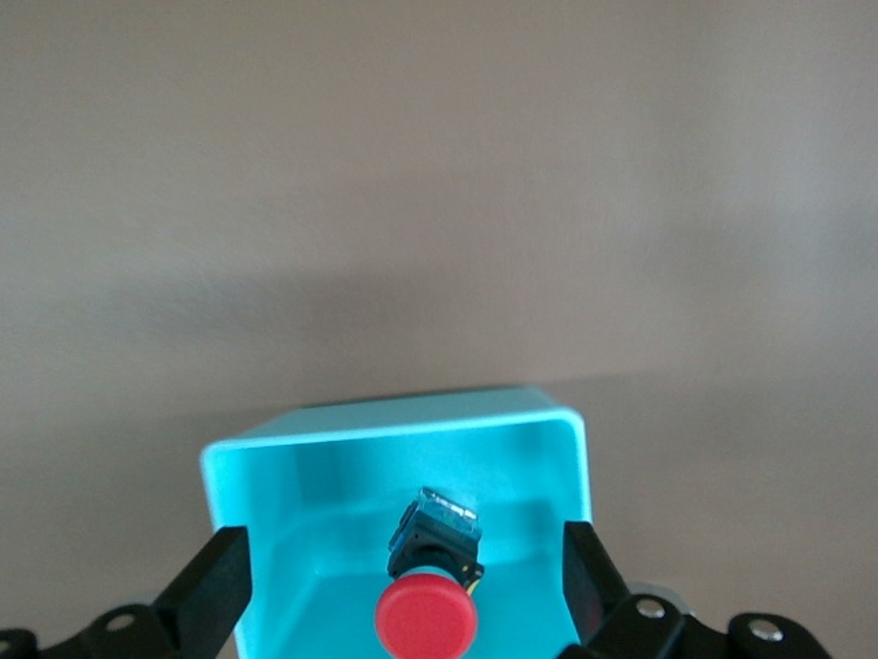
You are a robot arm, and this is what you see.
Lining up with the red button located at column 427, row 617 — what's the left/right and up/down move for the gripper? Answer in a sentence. Depth aside, aligning with the red button located at column 427, row 617 needs a move of 0.004 m right and 0.046 m down.
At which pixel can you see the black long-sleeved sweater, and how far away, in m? No black long-sleeved sweater in view, so I can't say.
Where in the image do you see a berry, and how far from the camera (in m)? No berry in view, so I can't say.
